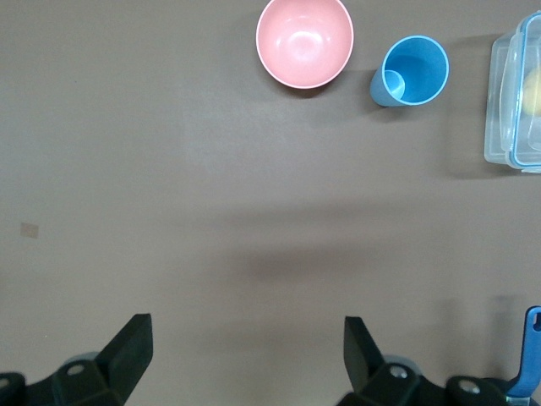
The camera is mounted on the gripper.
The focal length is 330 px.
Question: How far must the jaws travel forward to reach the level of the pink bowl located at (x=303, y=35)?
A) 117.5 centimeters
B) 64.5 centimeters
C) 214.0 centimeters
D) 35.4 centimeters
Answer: D)

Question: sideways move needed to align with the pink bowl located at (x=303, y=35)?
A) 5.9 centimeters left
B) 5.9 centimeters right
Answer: B)

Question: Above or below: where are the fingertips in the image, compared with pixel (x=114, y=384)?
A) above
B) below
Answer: A)

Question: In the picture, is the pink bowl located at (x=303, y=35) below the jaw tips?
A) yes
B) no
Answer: B)

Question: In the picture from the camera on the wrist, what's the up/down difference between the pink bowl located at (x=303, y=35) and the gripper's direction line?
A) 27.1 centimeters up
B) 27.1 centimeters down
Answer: A)

